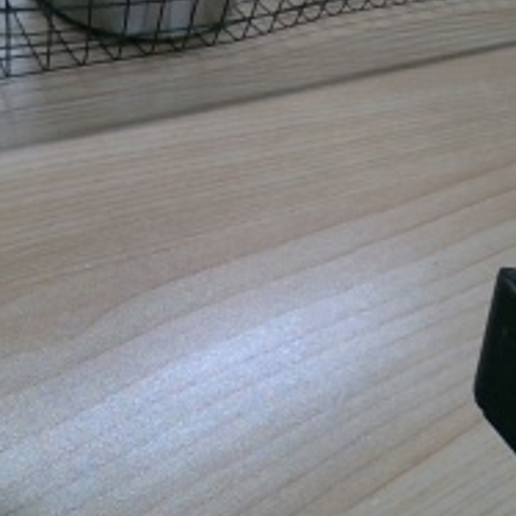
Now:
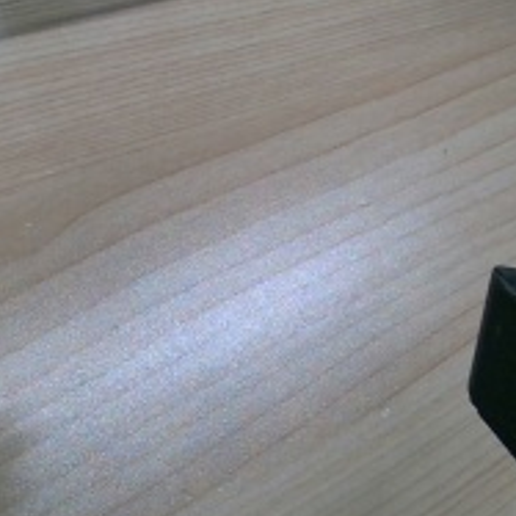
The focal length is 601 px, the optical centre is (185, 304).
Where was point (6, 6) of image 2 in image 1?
[56, 113]
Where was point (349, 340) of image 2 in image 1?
[344, 433]
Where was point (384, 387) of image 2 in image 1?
[375, 478]
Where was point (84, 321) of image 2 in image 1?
[112, 403]
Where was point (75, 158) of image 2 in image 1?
[111, 254]
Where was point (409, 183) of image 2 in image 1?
[404, 291]
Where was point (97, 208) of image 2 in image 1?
[128, 300]
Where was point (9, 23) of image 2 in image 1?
[59, 128]
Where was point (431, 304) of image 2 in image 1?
[419, 404]
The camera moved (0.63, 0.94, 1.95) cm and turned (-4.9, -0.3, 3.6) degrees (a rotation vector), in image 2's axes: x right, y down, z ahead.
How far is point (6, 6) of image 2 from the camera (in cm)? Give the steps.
Match in image 1: (56, 113)
Lens distortion: small
Corrected for the turn = (56, 113) rotated by (4.9, 0.3, -3.6) degrees = (42, 64)
Parallax in y = 64 - 6 = 58 px
Pixels from centre = 64 - 304 = -240 px
Depth = (focal length * move down - pixels from centre * move ahead) / parallax = (601 * 0.94 - (-240) * 1.95) / 58 = (564.94 - (-468)) / 58 = 1032.94 / 58 = 17.8 cm
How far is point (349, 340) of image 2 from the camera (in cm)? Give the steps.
Match in image 1: (344, 433)
Lens distortion: small
Corrected for the turn = (344, 433) rotated by (4.9, 0.3, -3.6) degrees = (351, 370)
Parallax in y = 370 - 340 = 30 px
Pixels from centre = 370 - 304 = 66 px
Depth = (focal length * move down - pixels from centre * move ahead) / parallax = (601 * 0.94 - 66 * 1.95) / 30 = (564.94 - 128.7) / 30 = 436.24 / 30 = 14.5 cm
